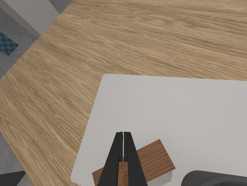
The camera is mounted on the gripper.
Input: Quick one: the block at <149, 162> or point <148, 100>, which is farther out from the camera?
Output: point <148, 100>
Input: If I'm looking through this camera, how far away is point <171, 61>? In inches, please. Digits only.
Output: 10.0
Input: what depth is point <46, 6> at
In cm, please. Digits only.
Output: 146.8
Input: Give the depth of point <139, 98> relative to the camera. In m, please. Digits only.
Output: 0.240
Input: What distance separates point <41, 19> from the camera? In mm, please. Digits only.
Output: 1479
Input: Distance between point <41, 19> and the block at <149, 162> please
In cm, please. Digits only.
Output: 192.5
